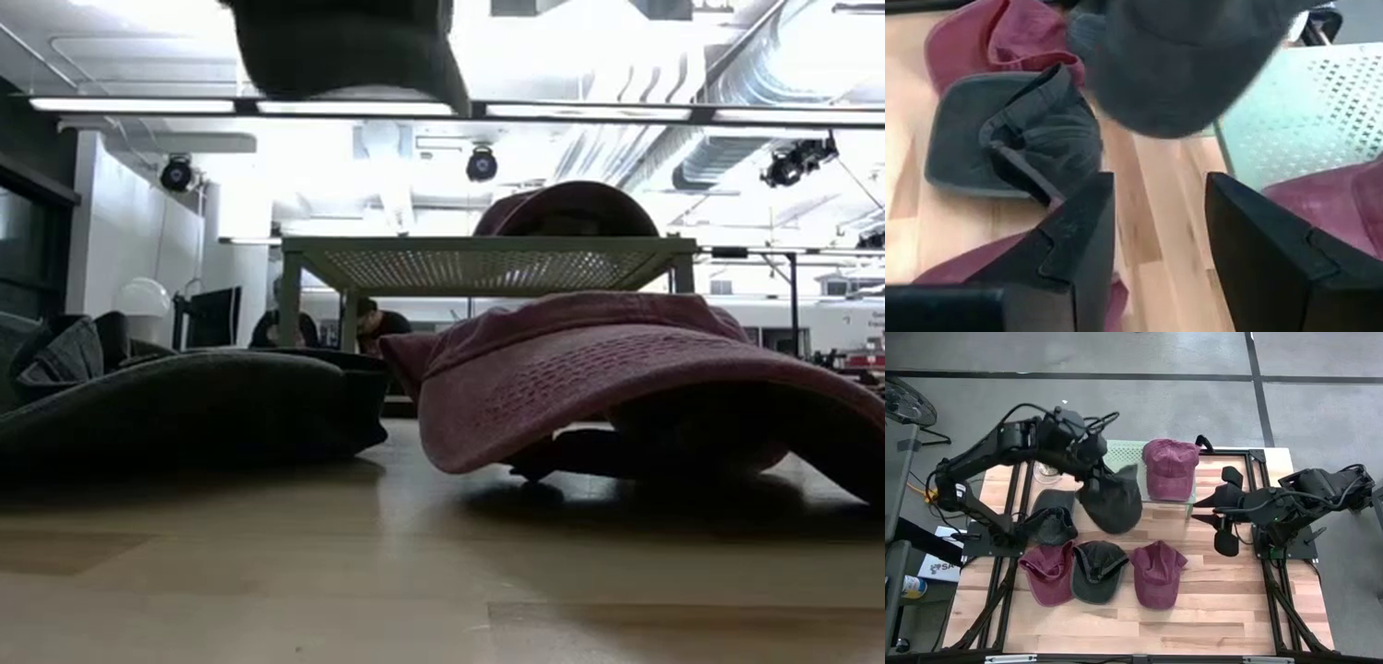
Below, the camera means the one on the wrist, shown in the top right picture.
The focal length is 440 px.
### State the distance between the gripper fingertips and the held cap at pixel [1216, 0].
about 0.156 m

